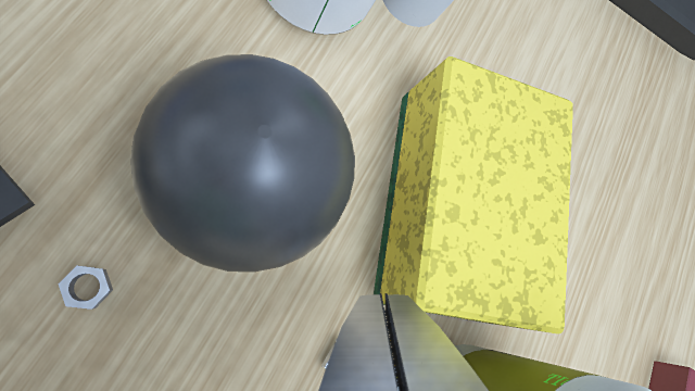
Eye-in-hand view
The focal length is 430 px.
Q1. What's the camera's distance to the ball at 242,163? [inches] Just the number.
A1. 4.0

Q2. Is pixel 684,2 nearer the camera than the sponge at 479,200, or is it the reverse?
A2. sponge at 479,200

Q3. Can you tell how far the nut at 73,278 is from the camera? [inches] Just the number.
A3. 5.4

